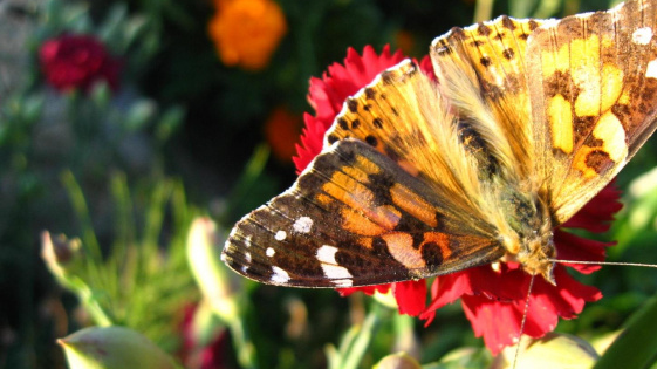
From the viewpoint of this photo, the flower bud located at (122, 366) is ten centimetres away.
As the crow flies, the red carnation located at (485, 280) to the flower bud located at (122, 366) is four centimetres.
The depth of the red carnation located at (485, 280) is ten centimetres.
